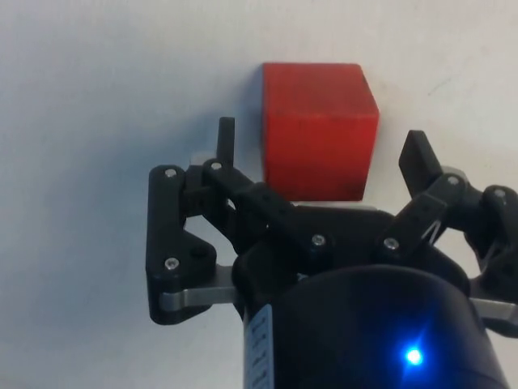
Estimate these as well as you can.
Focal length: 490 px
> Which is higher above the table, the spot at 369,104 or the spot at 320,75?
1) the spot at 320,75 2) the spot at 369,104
2)
